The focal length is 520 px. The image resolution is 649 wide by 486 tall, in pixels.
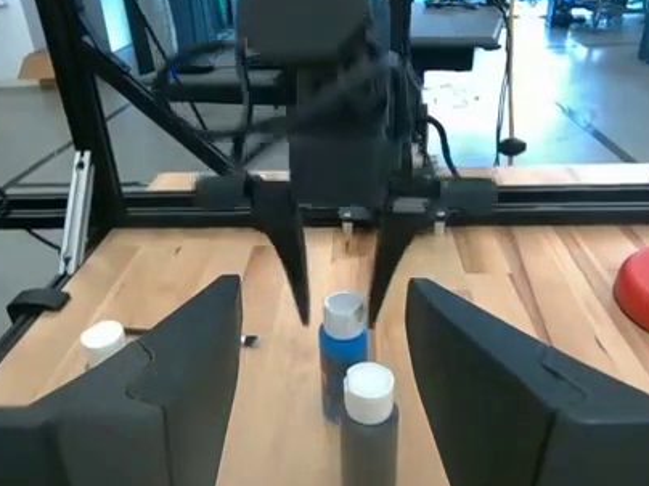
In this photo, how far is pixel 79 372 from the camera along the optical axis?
1.435ft

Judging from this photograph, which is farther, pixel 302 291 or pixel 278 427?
pixel 278 427

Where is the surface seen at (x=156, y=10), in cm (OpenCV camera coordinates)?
(-164.6, -228.4, 490.9)

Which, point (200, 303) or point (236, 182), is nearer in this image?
point (200, 303)

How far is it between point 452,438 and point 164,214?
61.6 cm

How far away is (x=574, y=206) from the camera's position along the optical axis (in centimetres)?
63.8

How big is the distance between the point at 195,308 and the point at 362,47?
17.9 centimetres

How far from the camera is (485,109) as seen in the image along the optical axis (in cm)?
374.8

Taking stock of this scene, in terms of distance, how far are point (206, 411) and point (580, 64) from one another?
5.522m

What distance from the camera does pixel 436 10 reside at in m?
1.277

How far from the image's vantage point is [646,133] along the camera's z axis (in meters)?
3.271

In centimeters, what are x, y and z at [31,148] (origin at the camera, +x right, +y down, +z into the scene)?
(-206.4, -66.7, 347.6)

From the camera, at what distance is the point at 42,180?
2.999m

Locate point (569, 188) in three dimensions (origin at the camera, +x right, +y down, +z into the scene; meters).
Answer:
(0.305, -0.069, 0.674)

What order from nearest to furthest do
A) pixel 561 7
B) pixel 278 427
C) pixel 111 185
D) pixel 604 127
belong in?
pixel 278 427, pixel 111 185, pixel 604 127, pixel 561 7

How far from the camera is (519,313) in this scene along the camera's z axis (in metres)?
0.494

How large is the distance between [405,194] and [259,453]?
0.676 feet

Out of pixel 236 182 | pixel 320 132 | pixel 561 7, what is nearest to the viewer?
pixel 320 132

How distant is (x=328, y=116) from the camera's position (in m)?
0.246

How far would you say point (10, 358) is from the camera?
0.453 m

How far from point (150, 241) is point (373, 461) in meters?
0.432

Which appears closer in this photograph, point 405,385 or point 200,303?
point 200,303

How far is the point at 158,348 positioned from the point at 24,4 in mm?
6018
